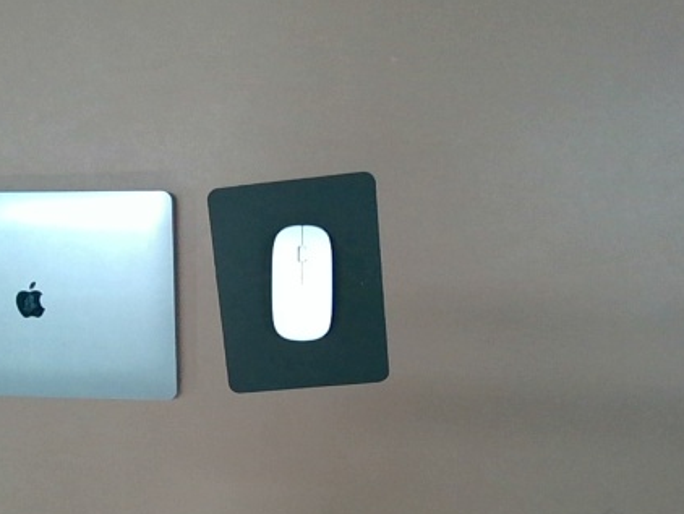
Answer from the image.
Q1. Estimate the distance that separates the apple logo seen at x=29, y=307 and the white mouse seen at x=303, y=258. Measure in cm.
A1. 28.4 cm

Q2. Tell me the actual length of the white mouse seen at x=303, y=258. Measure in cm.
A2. 11.2 cm

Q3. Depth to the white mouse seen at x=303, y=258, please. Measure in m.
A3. 0.607 m

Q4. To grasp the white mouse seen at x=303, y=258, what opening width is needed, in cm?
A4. 5.7 cm

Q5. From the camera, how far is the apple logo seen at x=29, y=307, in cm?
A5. 64.4 cm

